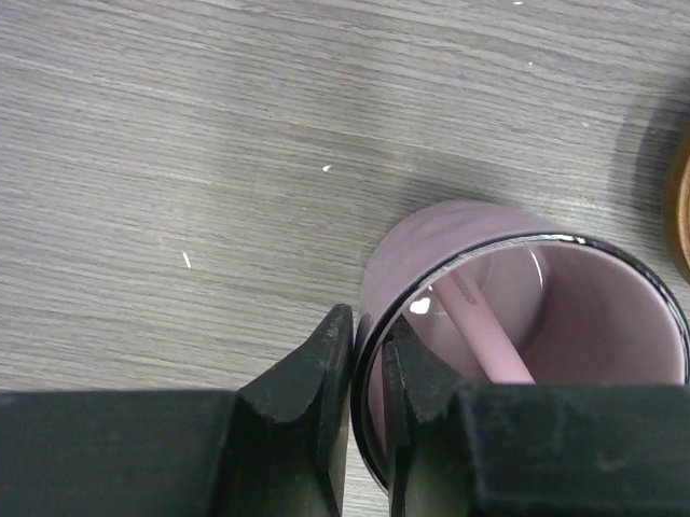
> Could you estimate how far pixel column 270, row 30 is from the camera?
~17.4 centimetres
> Could you estimate how far pixel column 533, row 83 is from the camera?
~17.6 centimetres
> Could you estimate how far pixel column 250, row 256 is from the camera?
~19.7 centimetres
> Could you estimate how far pixel column 123, row 196 is from the camera?
~19.1 centimetres
> Could you estimate how far pixel column 437, row 197 is from the camera?
~18.8 centimetres
> Could you estimate how far pixel column 502, row 173 is from the camera?
~18.5 centimetres
> From the camera, how far is pixel column 25, row 329?
~20.7 centimetres
